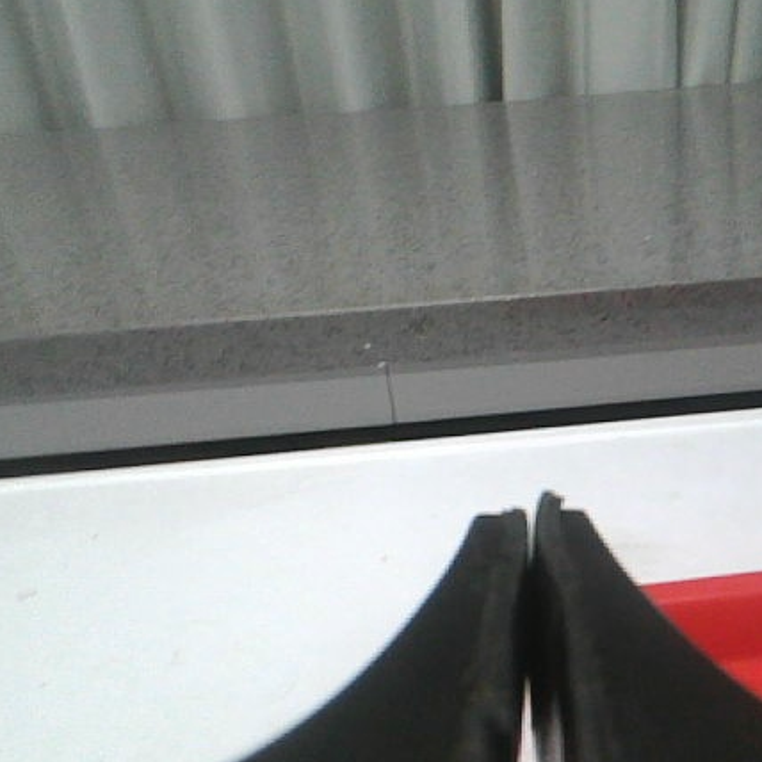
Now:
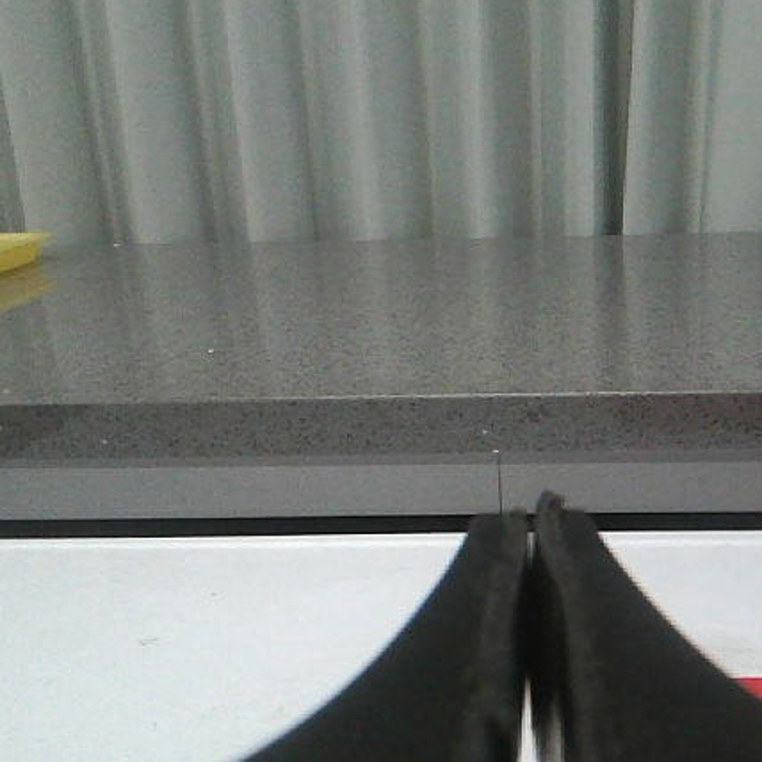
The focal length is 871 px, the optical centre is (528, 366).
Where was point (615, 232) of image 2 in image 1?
[496, 98]
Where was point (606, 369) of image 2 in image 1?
[491, 269]
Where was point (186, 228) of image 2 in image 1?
[17, 116]
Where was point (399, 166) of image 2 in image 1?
[253, 34]
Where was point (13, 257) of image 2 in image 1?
out of view
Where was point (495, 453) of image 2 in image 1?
[381, 365]
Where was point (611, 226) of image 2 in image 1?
[492, 91]
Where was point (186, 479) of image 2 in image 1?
[45, 419]
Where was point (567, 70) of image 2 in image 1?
out of view
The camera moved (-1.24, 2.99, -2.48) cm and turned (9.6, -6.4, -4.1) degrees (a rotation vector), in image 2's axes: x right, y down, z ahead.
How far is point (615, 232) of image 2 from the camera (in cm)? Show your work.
In image 1: (496, 98)
Lens distortion: small
Without the rotation = (496, 98) rotated by (-9.6, 6.4, 4.1) degrees = (606, 253)
Shift in y = 253 - 232 = 21 px
Pixels from centre = 253 - 366 = -113 px
Depth = (focal length · move down - pixels from centre · move ahead) / shift = (871 · 2.99 - (-113) · (-2.48)) / 21 = (2604.29 - 280.24) / 21 = 2324.05 / 21 = 110.7 cm
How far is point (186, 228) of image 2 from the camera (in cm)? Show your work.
In image 1: (17, 116)
Lens distortion: small
Without the rotation = (17, 116) rotated by (-9.6, 6.4, 4.1) degrees = (167, 248)
Shift in y = 248 - 228 = 20 px
Pixels from centre = 248 - 366 = -118 px
Depth = (focal length · move down - pixels from centre · move ahead) / shift = (871 · 2.99 - (-118) · (-2.48)) / 20 = (2604.29 - 292.64) / 20 = 2311.65 / 20 = 115.6 cm
